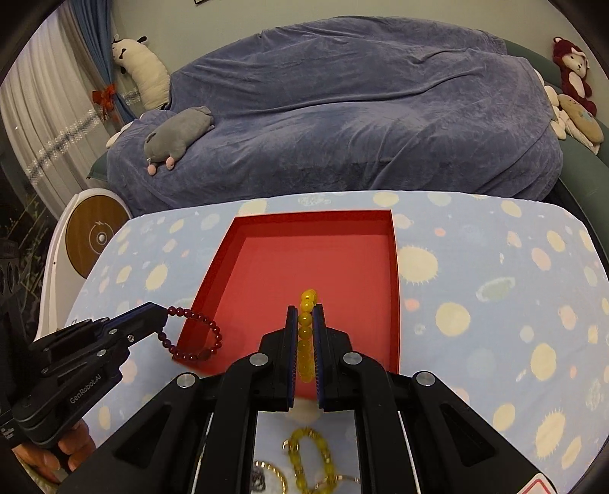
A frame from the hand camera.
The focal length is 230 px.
Relative to the camera, the blue-grey throw at (342, 113) sits at a depth of 79.5 cm.
Measured point to point, the spot at pixel (155, 115) and the blue-grey throw at (342, 113) are 118.8 cm apart.
The vector from the grey plush toy at (176, 135) to the spot at pixel (471, 319) has a length of 120.7 cm.
Looking at the spot at pixel (307, 190) and the spot at pixel (319, 246), the camera sits closer to the spot at pixel (319, 246).
A straight line from the spot at pixel (304, 147) to the spot at pixel (273, 145) would be 11.7 cm long.
The grey plush toy at (176, 135) sits 87.3 cm from the camera.
The spot at pixel (304, 147) is at a depth of 75.8 cm.
Of the spot at pixel (155, 115) and the spot at pixel (468, 154), the one farther from the camera is the spot at pixel (155, 115).
